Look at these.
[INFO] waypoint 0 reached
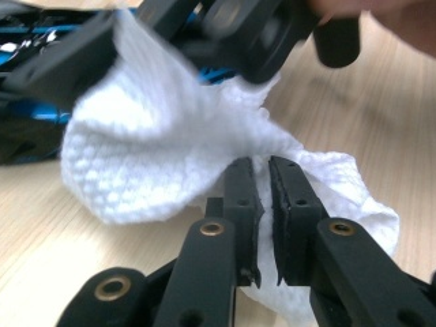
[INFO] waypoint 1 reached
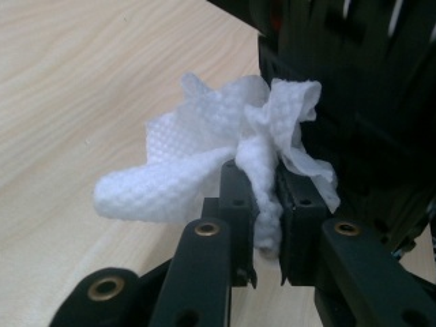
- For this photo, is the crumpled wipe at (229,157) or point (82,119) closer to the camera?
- The crumpled wipe at (229,157).
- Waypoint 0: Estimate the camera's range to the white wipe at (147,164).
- 3.0 in.
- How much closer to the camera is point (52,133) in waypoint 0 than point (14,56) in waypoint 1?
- 4.7 in.
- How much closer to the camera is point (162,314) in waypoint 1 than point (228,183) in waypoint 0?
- 1.1 in.
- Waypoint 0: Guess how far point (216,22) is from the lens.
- 2.8 in.
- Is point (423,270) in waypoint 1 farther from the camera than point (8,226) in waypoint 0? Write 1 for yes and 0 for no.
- 1
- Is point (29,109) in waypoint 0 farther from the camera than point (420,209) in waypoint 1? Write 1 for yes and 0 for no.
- 1
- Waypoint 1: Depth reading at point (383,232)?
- 3.6 in.
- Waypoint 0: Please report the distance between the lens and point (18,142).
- 4.2 in.
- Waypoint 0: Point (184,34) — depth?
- 3.4 in.
